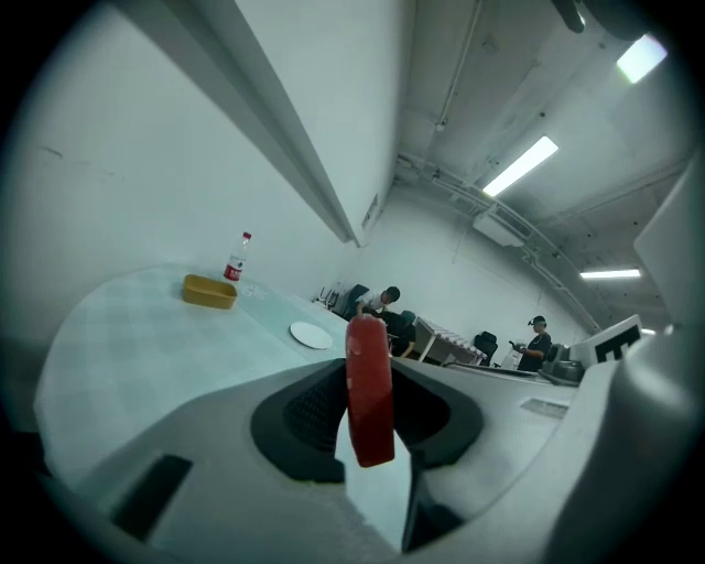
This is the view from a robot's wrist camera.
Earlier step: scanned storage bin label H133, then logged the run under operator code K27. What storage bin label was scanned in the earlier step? H133
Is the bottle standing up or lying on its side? The bottle is standing upright.
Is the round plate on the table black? No, the round plate is white.
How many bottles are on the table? There is one bottle on the table.
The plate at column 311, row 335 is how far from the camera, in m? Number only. 0.56
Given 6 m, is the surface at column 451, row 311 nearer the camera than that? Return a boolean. True
